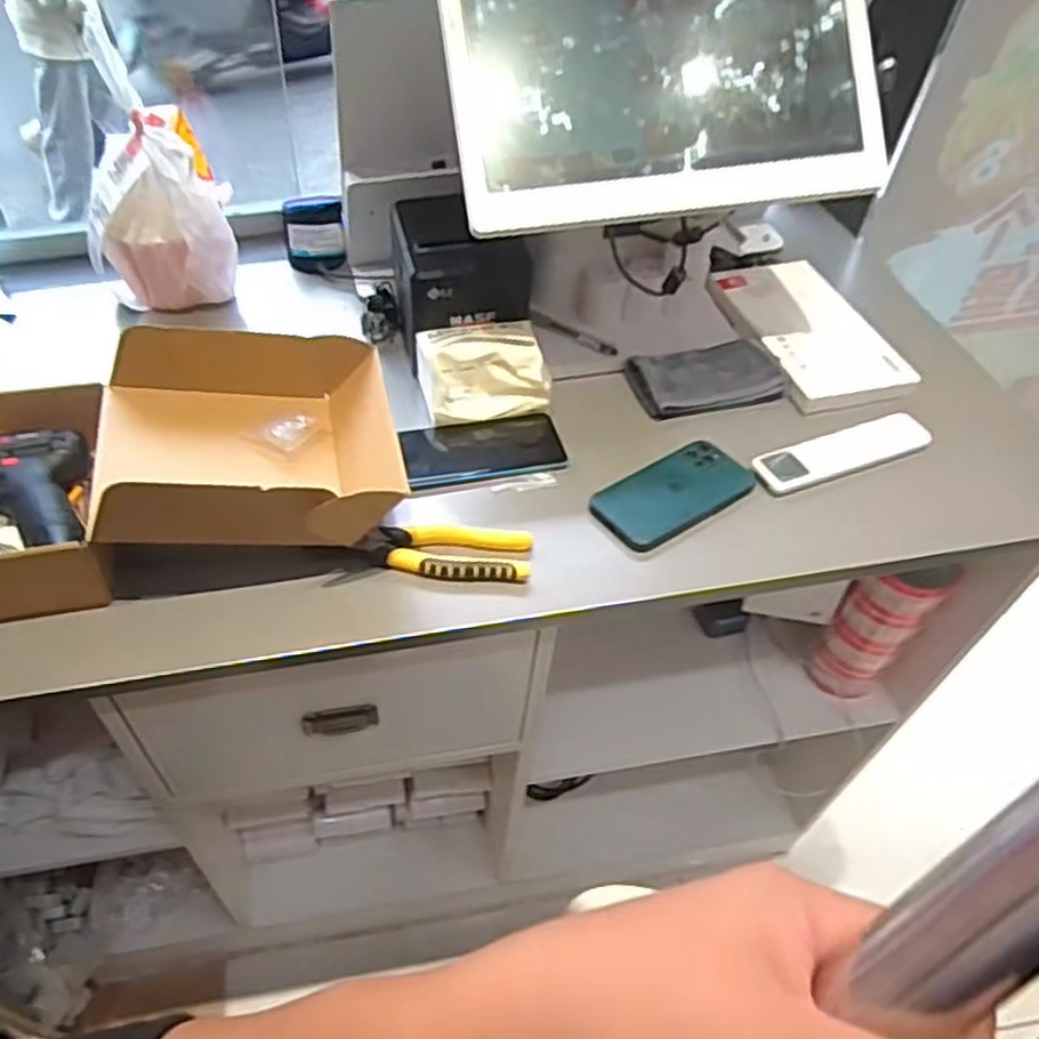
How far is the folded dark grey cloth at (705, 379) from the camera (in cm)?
82.0
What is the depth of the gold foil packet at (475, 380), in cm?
80.3
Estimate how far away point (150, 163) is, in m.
0.840
